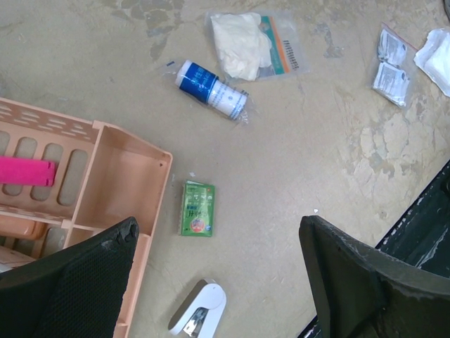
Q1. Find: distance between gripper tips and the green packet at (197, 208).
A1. 18.2 cm

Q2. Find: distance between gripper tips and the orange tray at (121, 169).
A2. 21.2 cm

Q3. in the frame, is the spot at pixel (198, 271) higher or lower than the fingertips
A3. lower

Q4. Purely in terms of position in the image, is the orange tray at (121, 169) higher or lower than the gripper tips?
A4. higher

